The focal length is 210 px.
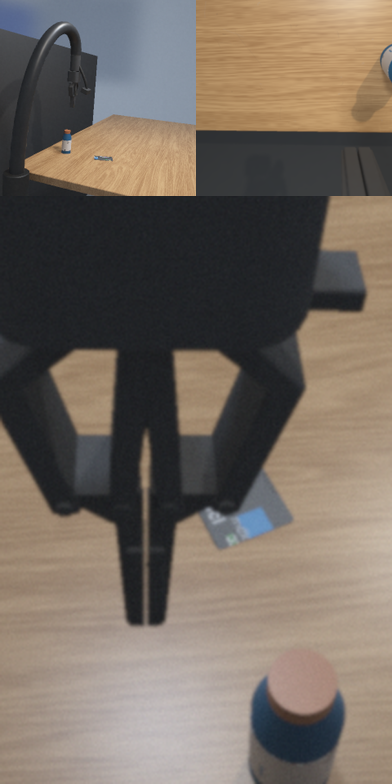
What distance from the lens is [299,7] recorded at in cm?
27.3

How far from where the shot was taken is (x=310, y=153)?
2.102 feet

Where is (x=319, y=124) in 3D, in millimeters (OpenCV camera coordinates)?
(39, 42, 325)

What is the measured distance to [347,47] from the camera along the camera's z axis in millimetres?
274

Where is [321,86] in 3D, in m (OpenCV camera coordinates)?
(0.041, -0.017, 0.302)

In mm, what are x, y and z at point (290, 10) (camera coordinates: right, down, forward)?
(-3, -114, 277)

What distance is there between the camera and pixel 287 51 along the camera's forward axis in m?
0.30

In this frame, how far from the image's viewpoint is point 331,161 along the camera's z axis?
0.59 metres

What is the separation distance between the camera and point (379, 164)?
549 millimetres

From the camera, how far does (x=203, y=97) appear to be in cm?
35.8

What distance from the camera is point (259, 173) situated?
58.8 cm

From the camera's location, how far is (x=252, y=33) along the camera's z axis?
0.30 metres
